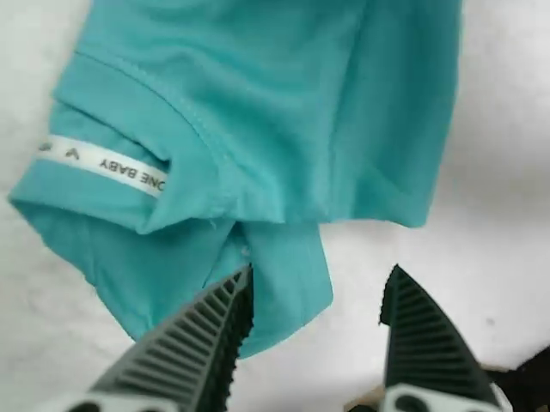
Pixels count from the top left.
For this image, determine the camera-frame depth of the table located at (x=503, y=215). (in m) Roughly 0.197 meters
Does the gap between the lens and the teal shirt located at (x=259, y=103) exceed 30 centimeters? No
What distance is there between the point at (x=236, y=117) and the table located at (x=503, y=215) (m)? Roughly 0.141 meters
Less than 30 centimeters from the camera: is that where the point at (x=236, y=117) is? Yes
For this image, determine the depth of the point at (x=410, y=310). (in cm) Roughly 10.3 centimeters
